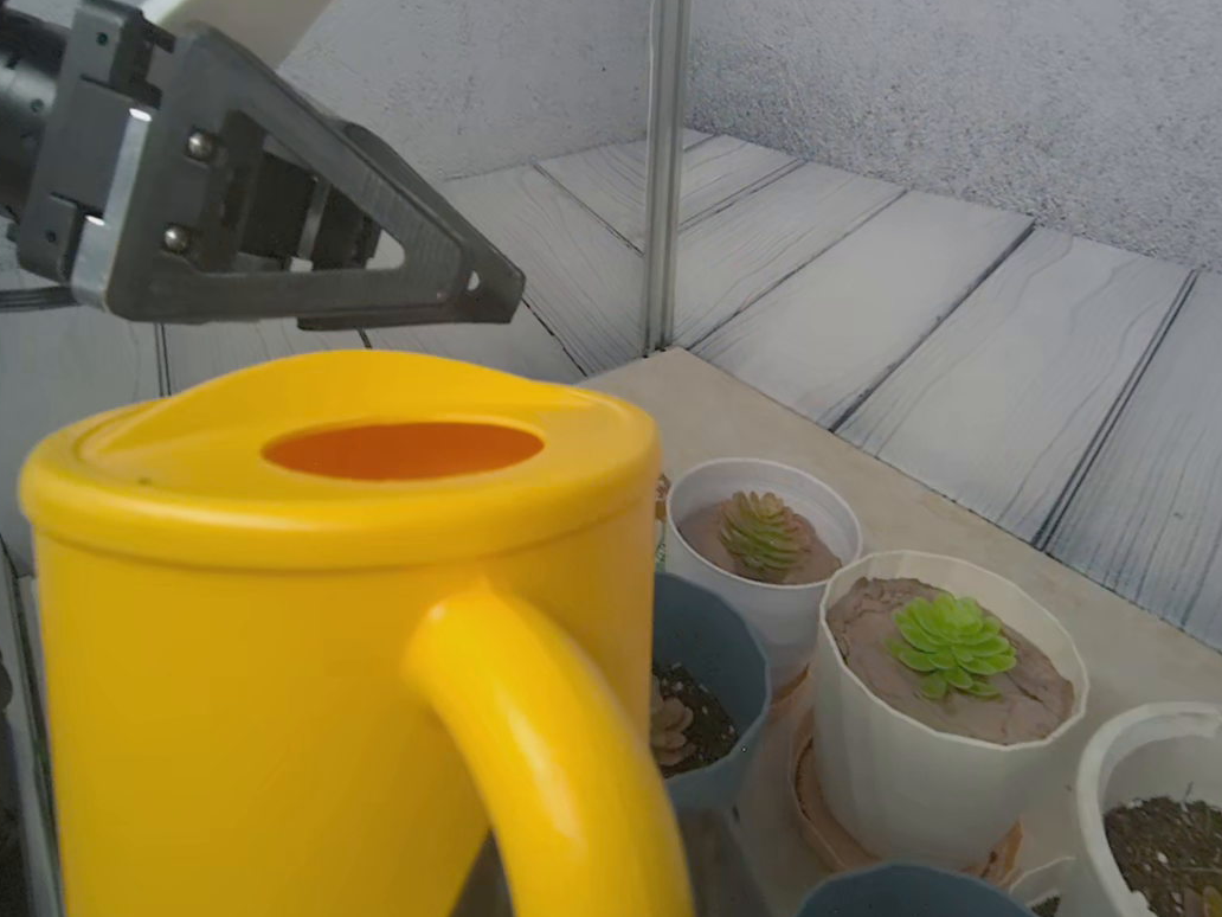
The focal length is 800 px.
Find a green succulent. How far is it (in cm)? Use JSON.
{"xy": [946, 639], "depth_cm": 41.6}
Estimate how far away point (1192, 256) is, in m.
0.585
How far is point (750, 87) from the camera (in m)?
0.858
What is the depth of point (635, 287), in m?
0.988
